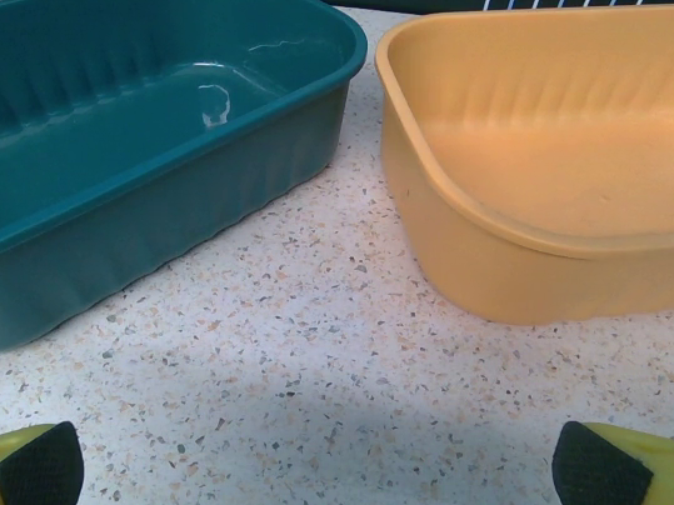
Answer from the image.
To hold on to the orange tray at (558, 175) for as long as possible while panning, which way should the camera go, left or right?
right
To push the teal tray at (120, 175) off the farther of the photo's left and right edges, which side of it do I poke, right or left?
left
